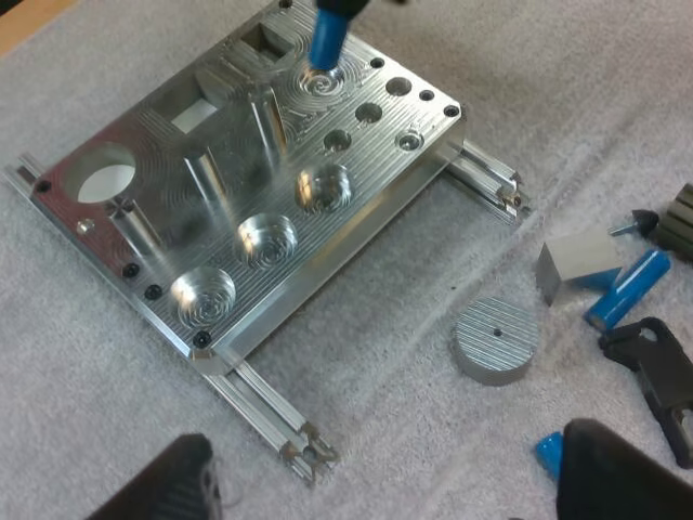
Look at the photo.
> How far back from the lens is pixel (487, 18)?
564 millimeters
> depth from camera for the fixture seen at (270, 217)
418 millimeters
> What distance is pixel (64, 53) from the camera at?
581 millimeters
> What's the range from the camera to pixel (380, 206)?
430 millimeters
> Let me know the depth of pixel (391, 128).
443 millimeters
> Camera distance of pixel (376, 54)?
474 millimeters
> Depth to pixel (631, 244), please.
456 millimeters
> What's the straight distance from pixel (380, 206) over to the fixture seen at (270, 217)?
72 millimeters
